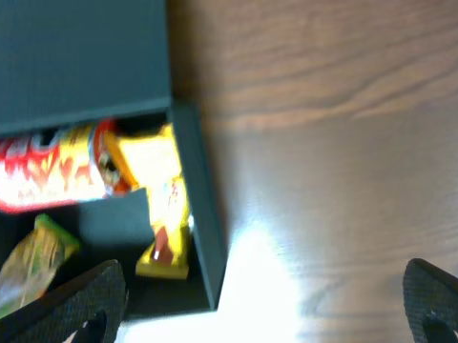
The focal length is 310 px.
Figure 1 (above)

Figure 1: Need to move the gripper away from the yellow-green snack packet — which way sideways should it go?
Right.
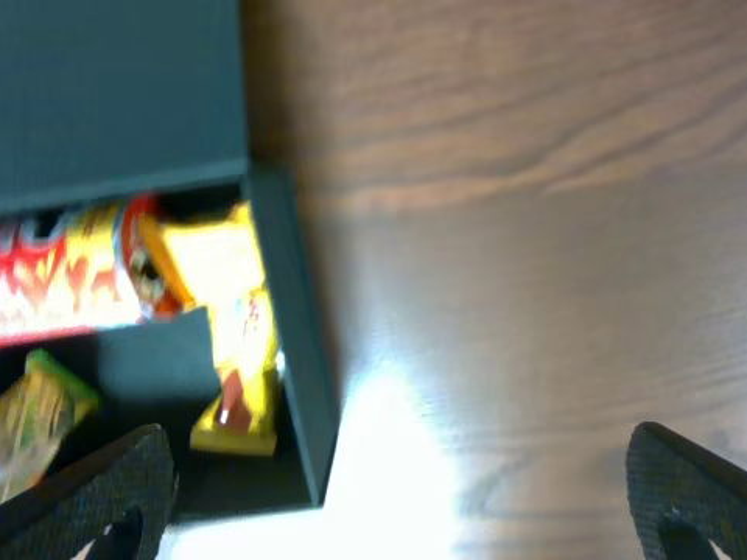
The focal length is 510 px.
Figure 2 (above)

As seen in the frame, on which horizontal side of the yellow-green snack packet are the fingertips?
Right.
